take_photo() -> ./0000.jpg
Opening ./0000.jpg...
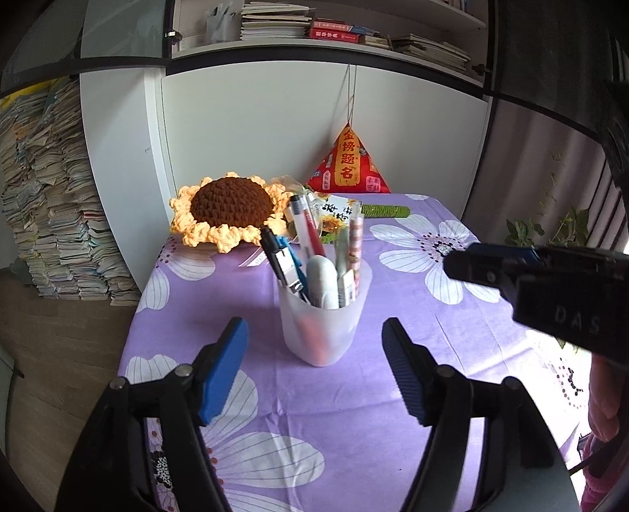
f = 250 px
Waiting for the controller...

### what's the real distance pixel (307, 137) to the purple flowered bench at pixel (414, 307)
0.531 metres

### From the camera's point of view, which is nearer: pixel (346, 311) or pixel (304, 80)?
pixel (346, 311)

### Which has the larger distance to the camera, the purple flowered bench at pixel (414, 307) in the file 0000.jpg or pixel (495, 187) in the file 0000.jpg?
pixel (495, 187) in the file 0000.jpg

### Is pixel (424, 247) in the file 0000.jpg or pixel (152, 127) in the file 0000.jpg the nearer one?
pixel (424, 247) in the file 0000.jpg

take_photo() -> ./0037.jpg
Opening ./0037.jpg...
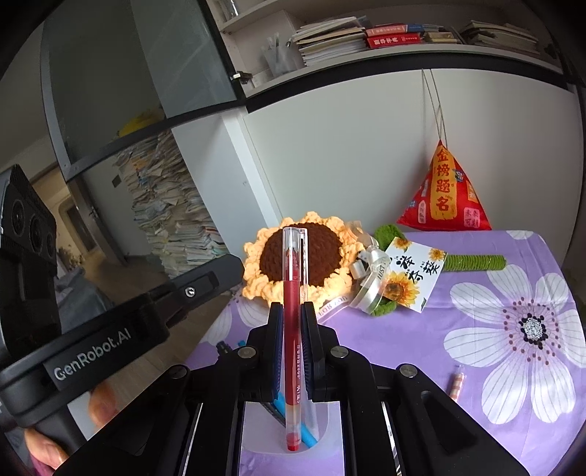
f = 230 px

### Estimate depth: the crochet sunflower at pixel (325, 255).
0.313 metres

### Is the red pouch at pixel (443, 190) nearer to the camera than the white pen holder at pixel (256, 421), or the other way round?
the white pen holder

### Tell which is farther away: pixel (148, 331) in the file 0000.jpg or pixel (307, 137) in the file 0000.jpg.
pixel (307, 137) in the file 0000.jpg

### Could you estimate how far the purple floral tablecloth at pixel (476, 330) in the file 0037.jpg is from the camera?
0.186 metres

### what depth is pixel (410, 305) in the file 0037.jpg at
0.234 metres

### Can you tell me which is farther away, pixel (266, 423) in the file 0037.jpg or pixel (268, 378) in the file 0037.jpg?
pixel (266, 423) in the file 0037.jpg

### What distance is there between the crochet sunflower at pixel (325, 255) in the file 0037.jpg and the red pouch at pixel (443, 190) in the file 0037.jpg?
0.289 metres

